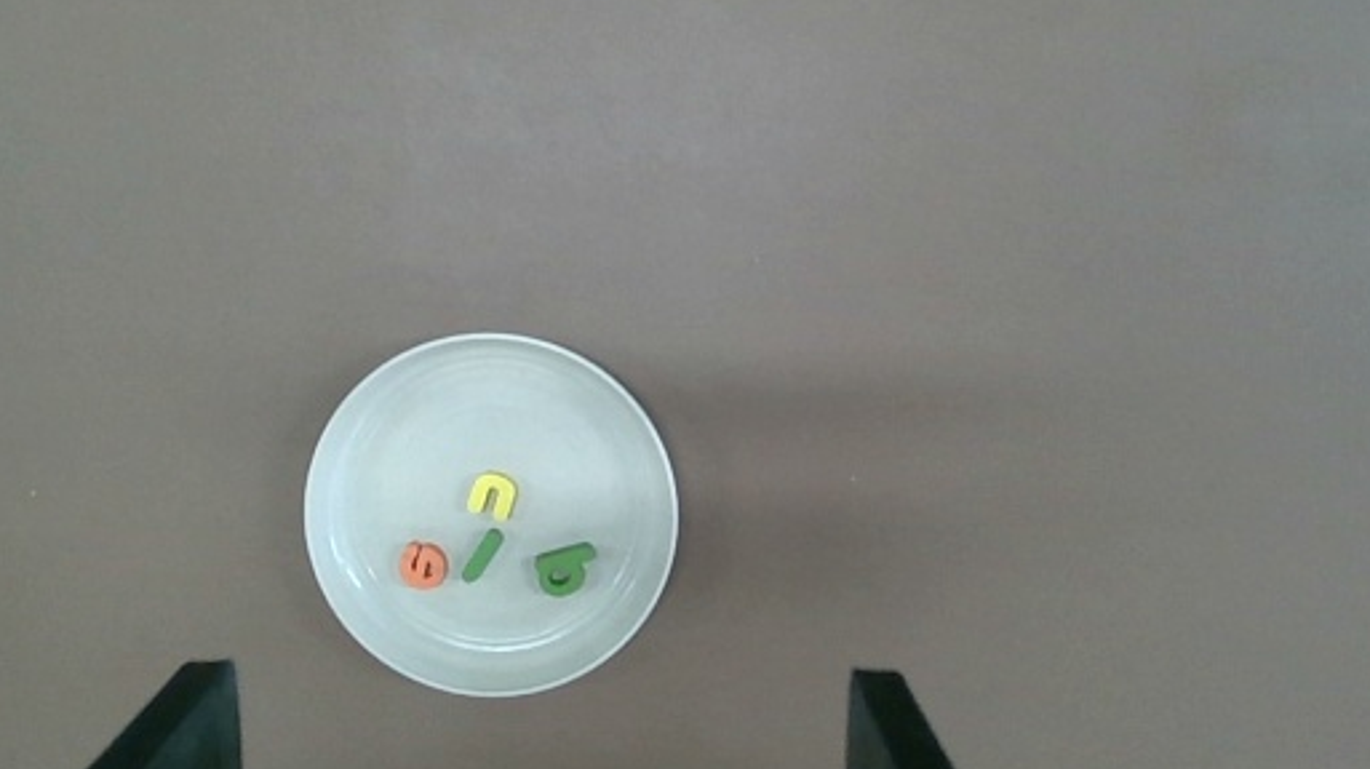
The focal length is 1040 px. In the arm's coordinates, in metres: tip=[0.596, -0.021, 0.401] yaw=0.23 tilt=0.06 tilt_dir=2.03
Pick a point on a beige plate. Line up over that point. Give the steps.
Beige plate: at (367, 604)
Where the gripper would land: (603, 385)
Offset right in the picture: about -0.130 m
Offset up in the picture: about -0.122 m
Picture right, in the arm's axes = (cos(yaw), sin(yaw)) = (cos(0.23), sin(0.23)) = (0.974, 0.228)
Picture up, in the arm's axes = (-sin(yaw), cos(yaw)) = (-0.228, 0.974)
Move = offset right * picture right + offset up * picture up = -0.130 * (0.974, 0.228) + (-0.122) * (-0.228, 0.974) = (-0.099, -0.148) m
New position = tip + move = (0.596, -0.021) + (-0.099, -0.148) = (0.497, -0.169) m
Length of the move = sqrt((-0.099)^2 + (-0.148)^2) = 0.178 m
Lined up before the move (within 0.02 m)? 0.178 >= 0.02, so no
